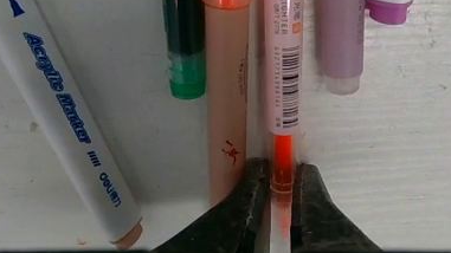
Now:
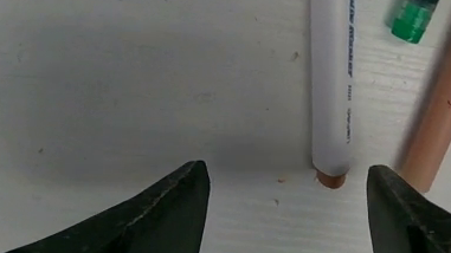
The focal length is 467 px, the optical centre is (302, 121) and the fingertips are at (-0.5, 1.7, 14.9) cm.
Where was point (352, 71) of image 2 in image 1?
[87, 137]
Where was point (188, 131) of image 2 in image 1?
out of view
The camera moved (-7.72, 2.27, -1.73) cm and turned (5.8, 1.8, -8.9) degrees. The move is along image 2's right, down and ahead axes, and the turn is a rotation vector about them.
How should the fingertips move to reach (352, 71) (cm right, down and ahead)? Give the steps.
Same point in image 1: (87, 137)
Lens distortion: small
Without the rotation = (87, 137) rotated by (-5.8, -1.8, 8.9) degrees = (64, 150)
Parallax in x = 64 - 352 = -288 px
Pixels from centre = 64 - 302 = -238 px
Depth = (focal length × move right - pixels from centre × move ahead) / parallax = (467 × (-7.72) - (-238) × (-1.73)) / (-288) = (-3605.24 - 411.74) / (-288) = -4016.98 / (-288) = 13.9 cm
Right of the camera = (x - centre x) × depth / focal length = (352 - 302) × 13.9 / 467 = 1.5 cm
Down from the camera = (y - centre y) × depth / focal length = (71 - 121) × 13.9 / 467 = -1.5 cm
Offset = (right, down, depth) - fingertips = (1.5, -1.5, 13.9) - (-0.5, 1.7, 14.9) = (2.0, -3.2, -1.0) cm
Would closing now pinch that exact spot? no
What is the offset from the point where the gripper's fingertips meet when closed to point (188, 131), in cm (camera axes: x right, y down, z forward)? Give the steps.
Same point in image 1: out of view, so can't triangulate
Depth by eye ≈ 15.2 cm
Right of the camera = (x - centre x) × depth / focal length = (188 - 302) × 15.2 / 467 = -3.7 cm
Down from the camera = (y - centre y) × depth / focal length = (131 - 121) × 15.2 / 467 = 0.3 cm
Offset = (right, down, depth) - fingertips = (-3.7, 0.3, 15.2) - (-0.5, 1.7, 14.9) = (-3.2, -1.4, 0.3) cm
Would closing now pinch that exact spot? maybe
